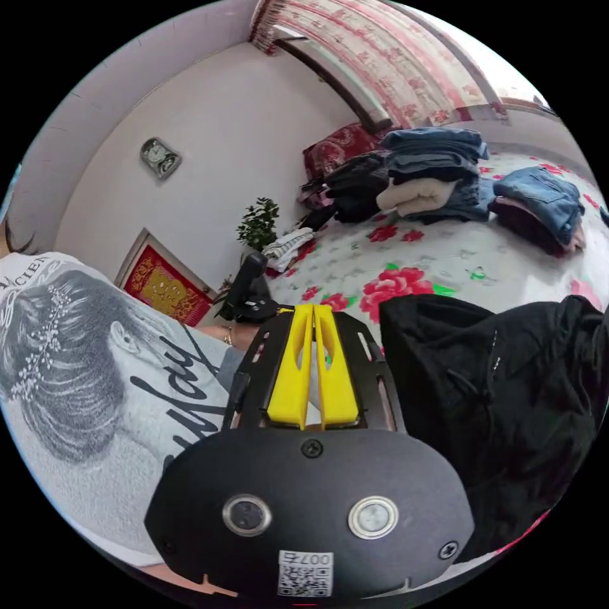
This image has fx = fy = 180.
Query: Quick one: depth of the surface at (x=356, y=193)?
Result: 82.8 centimetres.
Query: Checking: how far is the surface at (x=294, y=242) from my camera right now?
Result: 111.9 centimetres.
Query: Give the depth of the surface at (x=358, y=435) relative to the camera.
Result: 4.6 centimetres.
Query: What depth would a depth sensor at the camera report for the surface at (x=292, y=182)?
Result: 161.1 centimetres.
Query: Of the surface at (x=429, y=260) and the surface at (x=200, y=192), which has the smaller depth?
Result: The surface at (x=429, y=260).
